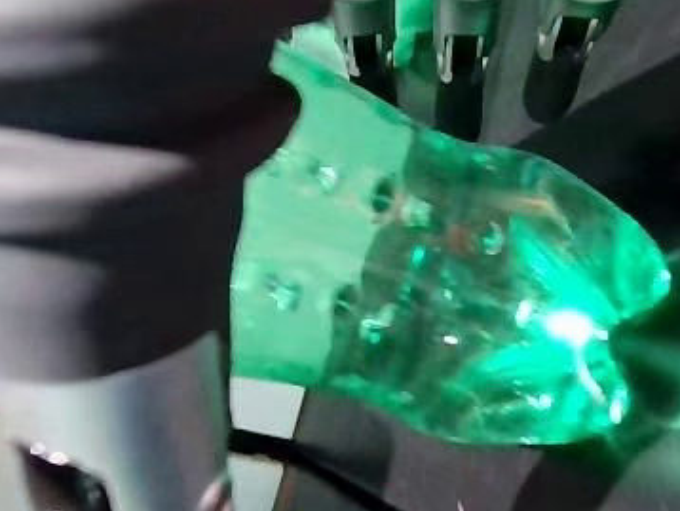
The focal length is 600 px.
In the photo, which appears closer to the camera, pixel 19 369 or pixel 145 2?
pixel 145 2

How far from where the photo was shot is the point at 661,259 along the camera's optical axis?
12.7 centimetres

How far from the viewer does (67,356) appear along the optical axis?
0.069 m

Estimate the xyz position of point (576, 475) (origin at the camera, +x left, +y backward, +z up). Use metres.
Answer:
(-0.061, -0.151, -0.057)

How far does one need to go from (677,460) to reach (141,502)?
0.110m

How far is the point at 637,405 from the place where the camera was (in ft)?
0.458

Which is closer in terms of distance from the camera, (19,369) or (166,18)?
(166,18)

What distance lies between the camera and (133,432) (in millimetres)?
79

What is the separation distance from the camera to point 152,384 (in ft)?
0.247

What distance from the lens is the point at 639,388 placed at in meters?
0.140

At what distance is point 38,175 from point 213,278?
0.023 metres

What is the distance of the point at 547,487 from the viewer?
0.158 m

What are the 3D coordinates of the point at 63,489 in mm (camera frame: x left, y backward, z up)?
(37, -83, -32)

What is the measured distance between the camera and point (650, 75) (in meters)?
0.163

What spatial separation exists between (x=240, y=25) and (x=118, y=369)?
0.138ft

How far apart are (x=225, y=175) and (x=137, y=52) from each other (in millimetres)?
15

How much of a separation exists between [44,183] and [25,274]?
1.2cm

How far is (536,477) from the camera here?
0.163 metres

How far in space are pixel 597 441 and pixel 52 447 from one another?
12.4 centimetres

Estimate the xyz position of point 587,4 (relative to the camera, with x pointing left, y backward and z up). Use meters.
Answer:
(-0.051, -0.122, 0.051)
